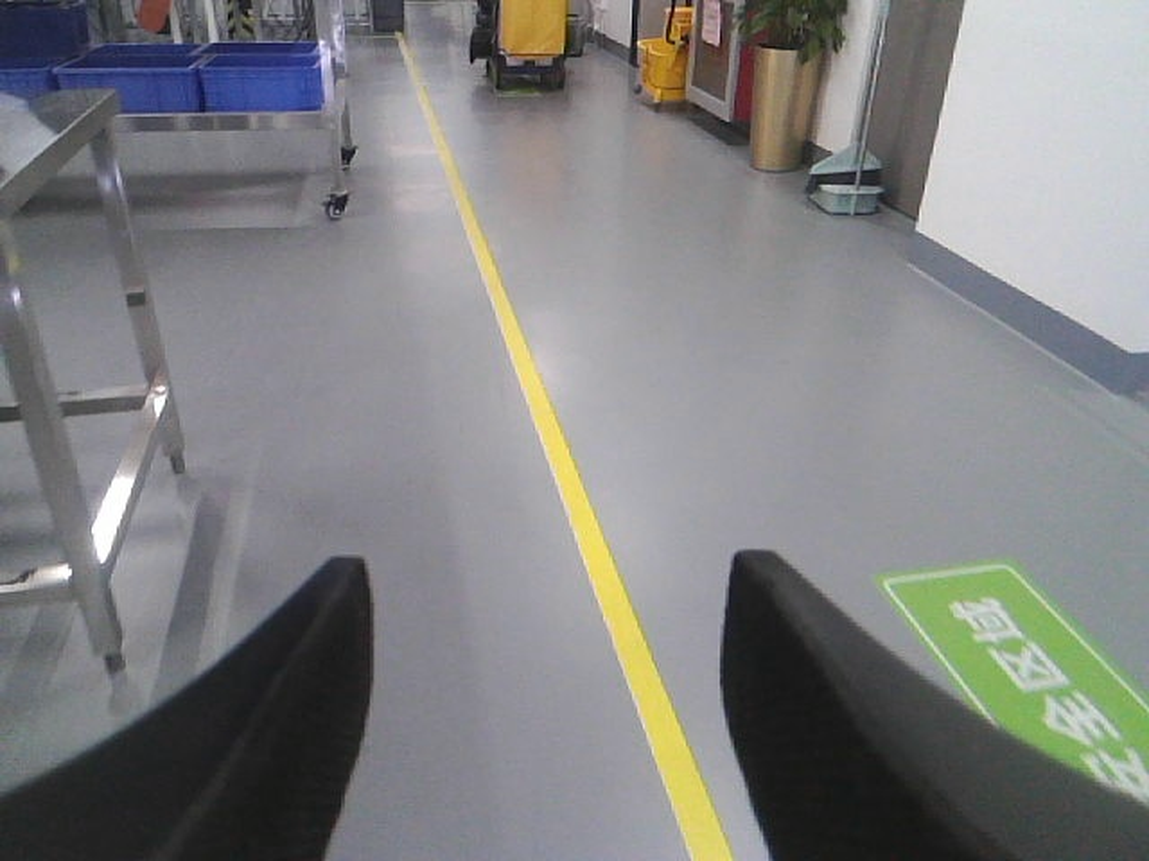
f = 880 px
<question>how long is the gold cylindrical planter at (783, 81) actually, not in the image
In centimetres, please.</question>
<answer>52.1</answer>
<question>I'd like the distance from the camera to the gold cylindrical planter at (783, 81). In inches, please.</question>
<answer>157.3</answer>
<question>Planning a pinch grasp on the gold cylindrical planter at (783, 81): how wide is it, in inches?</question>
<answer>10.4</answer>
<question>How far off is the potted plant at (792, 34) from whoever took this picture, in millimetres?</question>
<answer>3979</answer>
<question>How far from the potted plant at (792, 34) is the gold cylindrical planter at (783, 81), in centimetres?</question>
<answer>20.5</answer>
